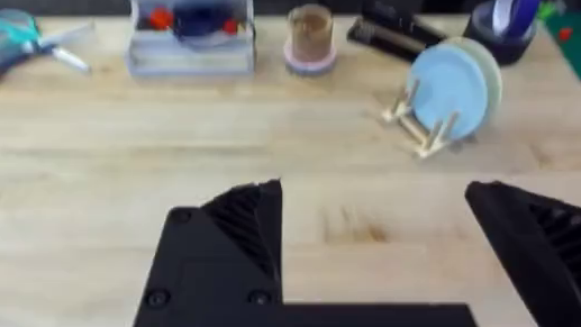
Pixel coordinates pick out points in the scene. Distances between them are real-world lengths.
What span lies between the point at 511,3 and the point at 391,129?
0.28 meters

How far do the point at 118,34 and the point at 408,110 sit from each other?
471 millimetres

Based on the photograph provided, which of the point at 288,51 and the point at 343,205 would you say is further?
the point at 288,51

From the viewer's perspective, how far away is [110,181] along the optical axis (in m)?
0.50

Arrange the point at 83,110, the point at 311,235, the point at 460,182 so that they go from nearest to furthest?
the point at 311,235, the point at 460,182, the point at 83,110

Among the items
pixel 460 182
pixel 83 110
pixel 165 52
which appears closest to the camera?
pixel 460 182

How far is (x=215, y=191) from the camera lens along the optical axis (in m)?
0.49

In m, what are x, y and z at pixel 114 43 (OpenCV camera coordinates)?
(-0.281, -0.191, 0.644)

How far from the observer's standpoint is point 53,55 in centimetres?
62.5

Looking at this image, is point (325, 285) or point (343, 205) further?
point (343, 205)

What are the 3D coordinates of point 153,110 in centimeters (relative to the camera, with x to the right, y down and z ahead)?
(-19.1, -7.4, 56.6)

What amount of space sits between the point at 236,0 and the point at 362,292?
1.496ft

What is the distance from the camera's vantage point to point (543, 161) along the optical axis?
531 mm

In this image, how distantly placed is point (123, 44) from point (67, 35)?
8.9 centimetres

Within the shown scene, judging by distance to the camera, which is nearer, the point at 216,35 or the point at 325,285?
the point at 325,285

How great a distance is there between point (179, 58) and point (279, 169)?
246mm

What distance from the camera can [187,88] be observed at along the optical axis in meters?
0.59

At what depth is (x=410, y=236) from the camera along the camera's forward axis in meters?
0.47

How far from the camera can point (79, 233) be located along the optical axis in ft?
1.52

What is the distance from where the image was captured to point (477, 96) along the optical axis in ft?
1.54

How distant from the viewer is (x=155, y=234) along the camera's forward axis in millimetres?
462

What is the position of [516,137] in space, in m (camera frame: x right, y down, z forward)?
(0.301, -0.035, 0.551)

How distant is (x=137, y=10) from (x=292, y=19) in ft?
0.81
